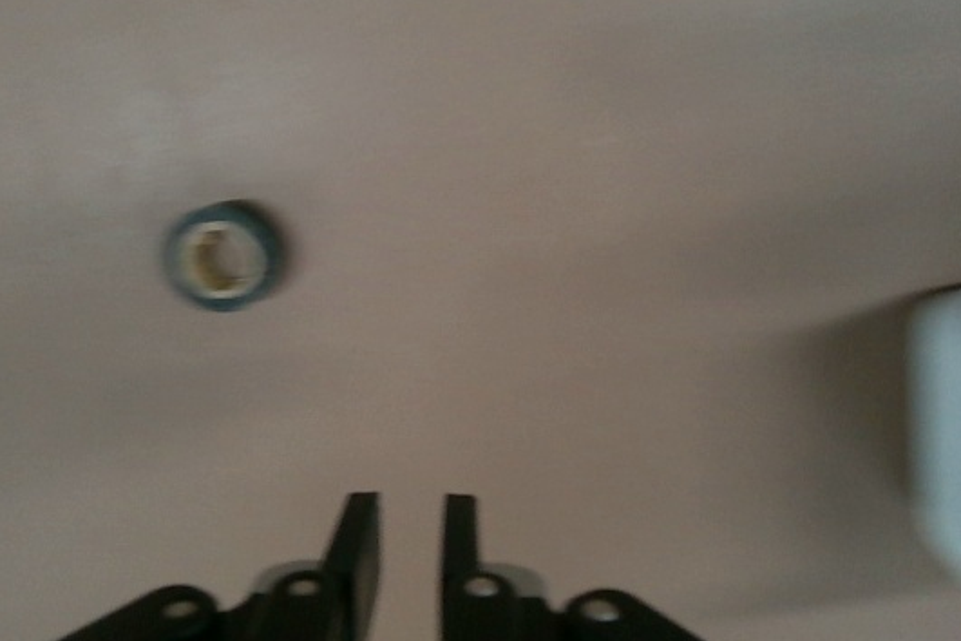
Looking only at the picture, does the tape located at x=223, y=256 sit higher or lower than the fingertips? In the picture, the tape located at x=223, y=256 appears higher than the fingertips.
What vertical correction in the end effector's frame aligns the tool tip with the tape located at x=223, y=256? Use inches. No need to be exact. It's 3 inches up in the gripper's frame.
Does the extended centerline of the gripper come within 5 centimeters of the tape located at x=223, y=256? No
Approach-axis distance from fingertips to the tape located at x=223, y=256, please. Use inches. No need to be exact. 7 inches or so.
